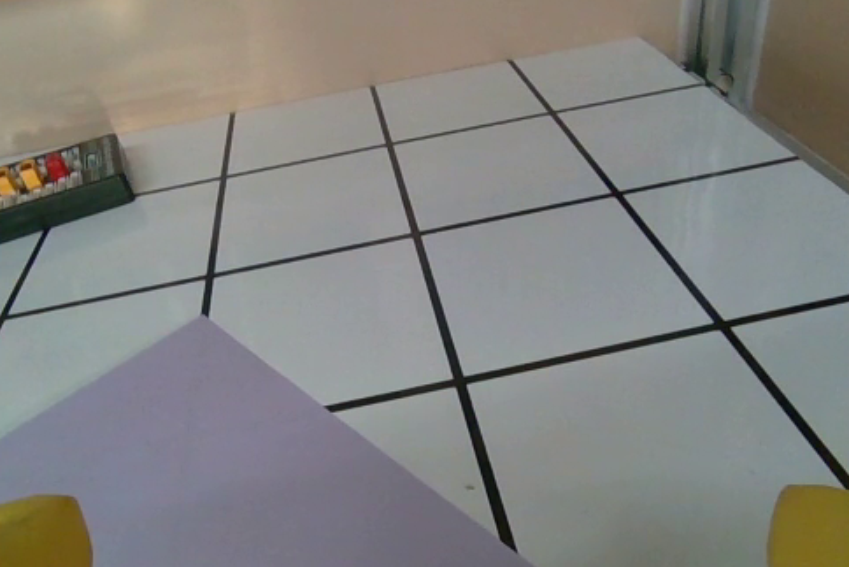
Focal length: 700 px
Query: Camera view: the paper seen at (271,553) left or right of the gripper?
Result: left
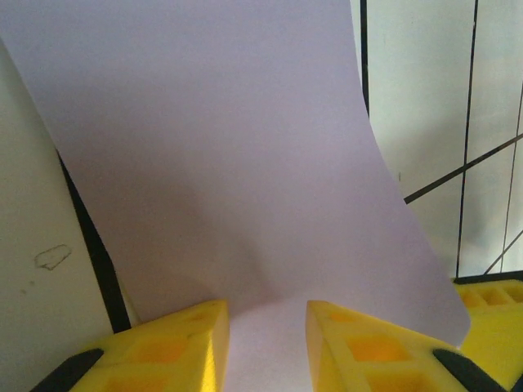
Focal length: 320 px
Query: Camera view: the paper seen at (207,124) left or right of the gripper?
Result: left
